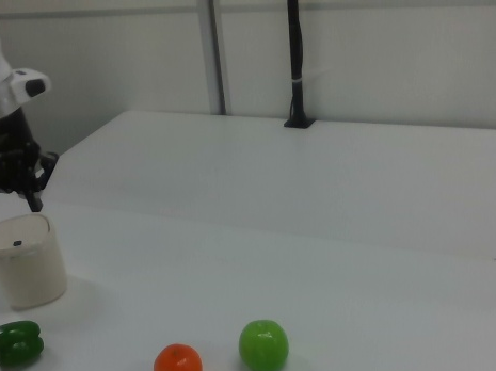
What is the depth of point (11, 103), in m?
0.927
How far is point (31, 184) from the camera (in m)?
1.026
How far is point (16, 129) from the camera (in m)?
0.953
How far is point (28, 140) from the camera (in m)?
0.976
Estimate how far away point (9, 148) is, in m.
0.959
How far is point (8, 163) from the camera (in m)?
0.998
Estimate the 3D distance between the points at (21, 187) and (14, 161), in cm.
4.7
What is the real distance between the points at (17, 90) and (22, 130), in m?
0.062
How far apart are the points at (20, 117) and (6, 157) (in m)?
0.073
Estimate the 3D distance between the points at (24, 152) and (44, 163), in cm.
3.4
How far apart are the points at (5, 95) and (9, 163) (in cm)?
12.2
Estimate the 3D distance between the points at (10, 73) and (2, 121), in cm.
7.2
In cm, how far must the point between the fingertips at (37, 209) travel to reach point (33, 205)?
1.9
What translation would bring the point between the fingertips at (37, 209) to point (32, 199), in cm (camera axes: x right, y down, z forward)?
-0.2, -1.4, -2.5
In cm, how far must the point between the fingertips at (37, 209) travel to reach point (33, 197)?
3.2
